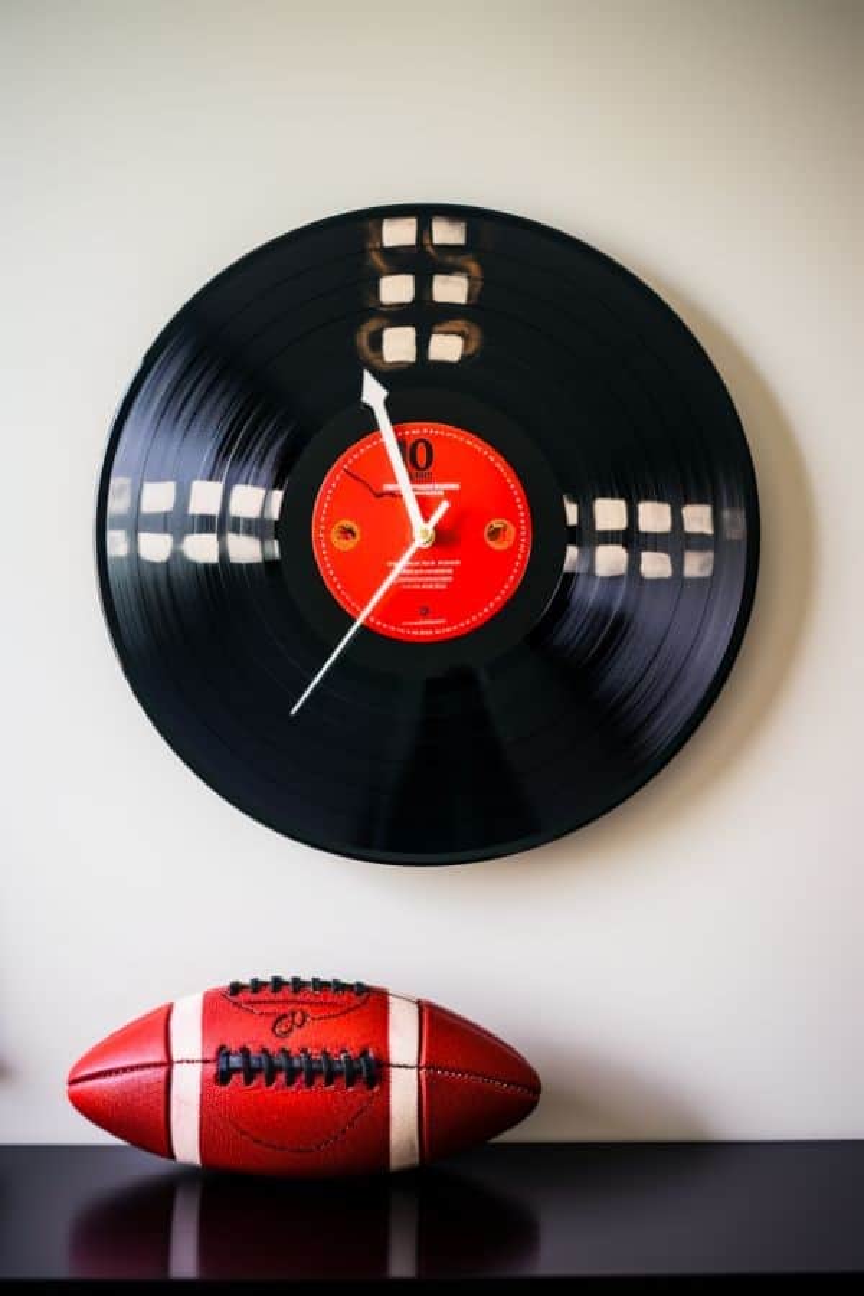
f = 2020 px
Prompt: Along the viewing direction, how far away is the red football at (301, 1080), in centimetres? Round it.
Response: Approx. 84 centimetres

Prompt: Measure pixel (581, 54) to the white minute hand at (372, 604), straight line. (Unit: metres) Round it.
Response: Approx. 0.28 metres

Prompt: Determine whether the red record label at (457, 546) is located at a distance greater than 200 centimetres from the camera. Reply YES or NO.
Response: NO

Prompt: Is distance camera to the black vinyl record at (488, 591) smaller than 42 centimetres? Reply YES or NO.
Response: NO

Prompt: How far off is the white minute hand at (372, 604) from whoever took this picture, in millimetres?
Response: Approx. 926 millimetres

